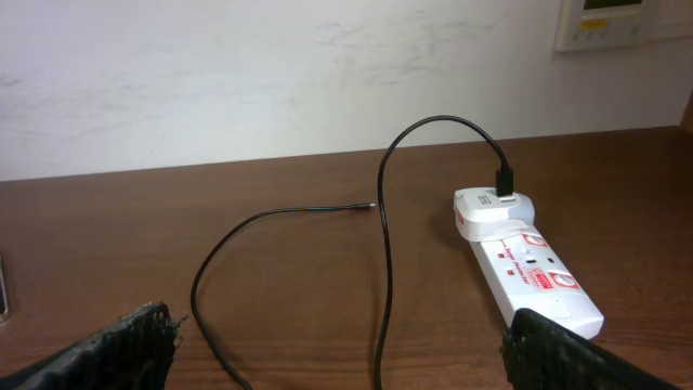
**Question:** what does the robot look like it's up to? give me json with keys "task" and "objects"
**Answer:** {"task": "handling a charging cable, possibly to grab its loose end or unplug it", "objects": ["black cable", "white adapter", "white power strip"]}

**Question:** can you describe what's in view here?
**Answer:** a brown wooden surface sits against a pale, slightly scuffed wall. a white power strip with red markings is on the right, with a white adapter in it and a black cable plugged into that, looping across the surface to a loose end near the middle. two dark gripper fingers poke in from the bottom corners, and part of a white device with buttons shows on the wall at the top right.

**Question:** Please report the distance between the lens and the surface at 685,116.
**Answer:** Around 589 mm.

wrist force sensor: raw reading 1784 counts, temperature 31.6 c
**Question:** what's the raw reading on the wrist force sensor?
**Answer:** 1784 counts

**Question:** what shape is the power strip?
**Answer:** a long rectangular block

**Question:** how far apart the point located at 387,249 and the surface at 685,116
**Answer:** Around 600 mm.

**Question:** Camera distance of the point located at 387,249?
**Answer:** Around 385 mm.

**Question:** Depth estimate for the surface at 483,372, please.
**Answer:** Around 256 mm.

